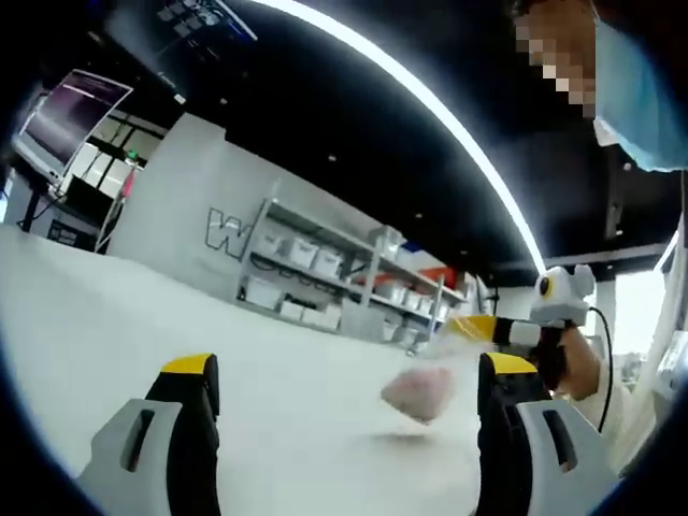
shallower of the spot at (166, 194) and the spot at (509, 338): spot at (509, 338)
camera range to the spot at (281, 230) (centimetres): 280
range the spot at (304, 297) to the spot at (281, 230) (centimetres): 96
the spot at (427, 98) camera range (centimetres): 141
depth to the spot at (375, 289) (centimetres): 303
